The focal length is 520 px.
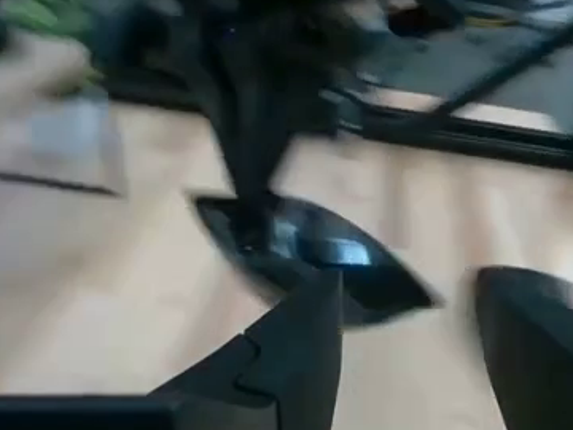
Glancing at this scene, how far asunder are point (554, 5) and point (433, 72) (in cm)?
118.5

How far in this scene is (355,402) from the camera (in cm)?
34.8

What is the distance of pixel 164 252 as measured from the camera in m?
0.469

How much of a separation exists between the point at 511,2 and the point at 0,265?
3794 millimetres

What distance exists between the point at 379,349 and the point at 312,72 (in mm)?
233

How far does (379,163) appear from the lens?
24.36 inches

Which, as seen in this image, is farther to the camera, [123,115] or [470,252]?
[123,115]

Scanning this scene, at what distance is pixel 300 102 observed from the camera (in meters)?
0.235

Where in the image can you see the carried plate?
(315, 252)

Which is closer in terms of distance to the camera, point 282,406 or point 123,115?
point 282,406

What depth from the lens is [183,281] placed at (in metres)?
0.442

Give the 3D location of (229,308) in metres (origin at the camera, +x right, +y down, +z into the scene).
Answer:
(-0.042, 0.073, 0.417)

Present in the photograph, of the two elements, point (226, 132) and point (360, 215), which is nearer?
point (226, 132)

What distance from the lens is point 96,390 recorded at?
35.5 centimetres

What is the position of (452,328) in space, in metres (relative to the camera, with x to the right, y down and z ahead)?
(0.135, 0.092, 0.403)

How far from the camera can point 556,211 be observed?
0.552 m

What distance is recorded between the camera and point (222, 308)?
41.7 centimetres

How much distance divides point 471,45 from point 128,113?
341.6 centimetres
